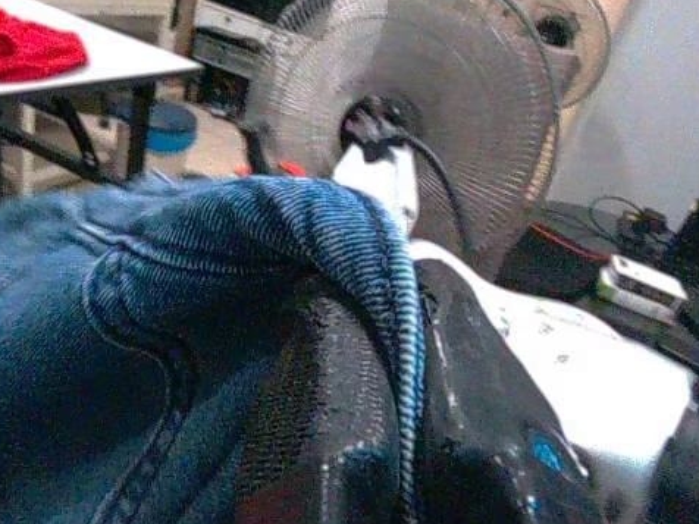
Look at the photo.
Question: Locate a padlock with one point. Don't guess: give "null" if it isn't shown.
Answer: null

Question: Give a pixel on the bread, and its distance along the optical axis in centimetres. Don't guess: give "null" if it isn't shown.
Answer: null

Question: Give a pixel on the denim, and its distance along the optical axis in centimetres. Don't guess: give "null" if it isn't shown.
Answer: (344, 247), 8 centimeters

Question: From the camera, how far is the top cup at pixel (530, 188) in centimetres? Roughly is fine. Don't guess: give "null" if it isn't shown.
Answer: null

